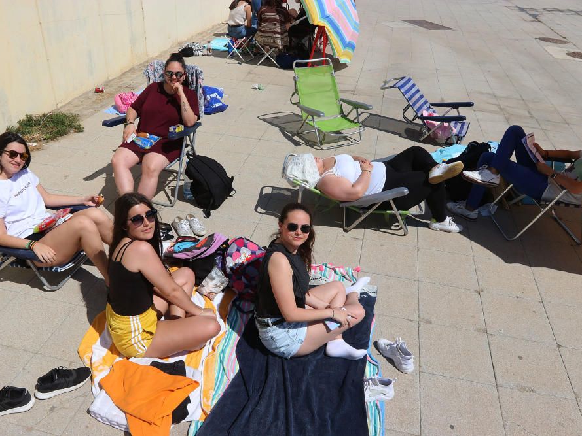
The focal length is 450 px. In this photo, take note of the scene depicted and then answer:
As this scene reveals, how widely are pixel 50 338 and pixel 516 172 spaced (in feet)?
15.4

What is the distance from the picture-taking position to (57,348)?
3250mm

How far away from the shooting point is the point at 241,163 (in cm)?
604

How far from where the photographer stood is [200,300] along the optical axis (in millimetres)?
3739

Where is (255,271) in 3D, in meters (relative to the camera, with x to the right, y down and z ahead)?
(-0.29, 0.45, 3.71)

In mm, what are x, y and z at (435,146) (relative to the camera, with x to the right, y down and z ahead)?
(2252, -1127, 7025)

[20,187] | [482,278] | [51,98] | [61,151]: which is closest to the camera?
[20,187]

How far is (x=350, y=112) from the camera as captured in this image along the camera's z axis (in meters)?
7.26

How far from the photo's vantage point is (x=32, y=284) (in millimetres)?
3808

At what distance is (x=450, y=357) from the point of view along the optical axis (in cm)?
344

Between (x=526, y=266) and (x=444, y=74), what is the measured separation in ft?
23.6

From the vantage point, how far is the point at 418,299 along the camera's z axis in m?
3.98

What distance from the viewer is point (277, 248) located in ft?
9.66

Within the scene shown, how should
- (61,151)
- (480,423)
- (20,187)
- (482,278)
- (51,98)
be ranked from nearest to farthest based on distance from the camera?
1. (480,423)
2. (20,187)
3. (482,278)
4. (61,151)
5. (51,98)

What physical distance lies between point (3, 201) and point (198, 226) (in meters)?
1.73

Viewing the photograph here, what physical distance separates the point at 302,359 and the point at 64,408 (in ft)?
5.21

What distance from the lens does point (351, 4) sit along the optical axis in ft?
33.6

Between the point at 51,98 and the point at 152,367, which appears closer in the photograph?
the point at 152,367

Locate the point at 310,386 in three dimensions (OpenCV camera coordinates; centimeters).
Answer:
(13, 114, 302)

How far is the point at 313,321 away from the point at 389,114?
19.0 ft

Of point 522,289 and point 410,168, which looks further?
point 410,168

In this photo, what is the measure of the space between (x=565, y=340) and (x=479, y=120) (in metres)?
5.29

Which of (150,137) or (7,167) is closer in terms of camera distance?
(7,167)
